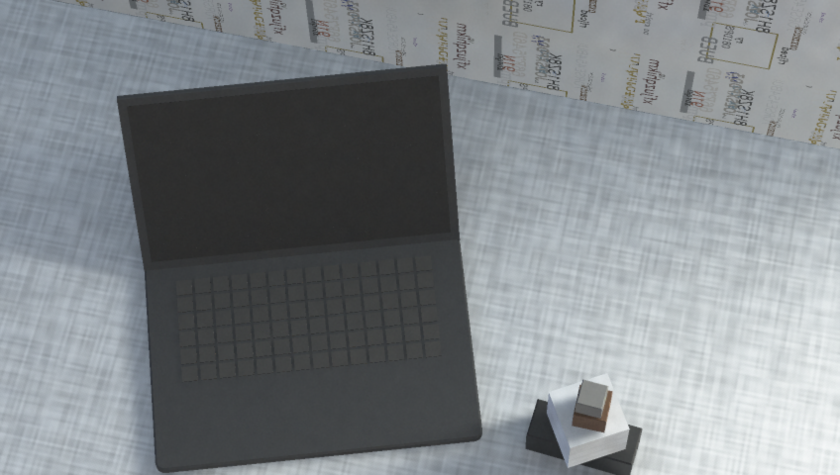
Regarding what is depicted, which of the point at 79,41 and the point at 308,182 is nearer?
the point at 308,182

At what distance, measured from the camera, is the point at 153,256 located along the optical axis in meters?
2.345

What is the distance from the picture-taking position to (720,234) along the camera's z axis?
237.2 centimetres

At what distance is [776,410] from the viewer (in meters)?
2.293

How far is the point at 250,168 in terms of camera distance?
230.0 cm

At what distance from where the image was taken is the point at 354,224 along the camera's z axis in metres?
2.343

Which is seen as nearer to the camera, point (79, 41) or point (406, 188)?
point (406, 188)

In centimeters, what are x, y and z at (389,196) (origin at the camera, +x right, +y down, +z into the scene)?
(-3.1, -4.2, 232.9)

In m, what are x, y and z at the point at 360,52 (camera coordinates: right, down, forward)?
(-0.069, -0.213, 2.635)

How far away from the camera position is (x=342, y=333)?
2.320 metres

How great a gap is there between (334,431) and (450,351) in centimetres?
14.4

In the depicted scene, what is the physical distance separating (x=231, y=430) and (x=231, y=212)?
8.79 inches

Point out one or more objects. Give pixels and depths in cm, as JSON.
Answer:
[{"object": "cube", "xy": [580, 438], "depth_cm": 217.4}]

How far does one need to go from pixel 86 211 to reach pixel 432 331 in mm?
390

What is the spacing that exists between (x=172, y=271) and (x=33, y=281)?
0.481ft

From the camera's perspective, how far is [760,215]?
2.380m

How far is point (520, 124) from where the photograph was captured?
7.966ft

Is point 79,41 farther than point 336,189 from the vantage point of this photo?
Yes
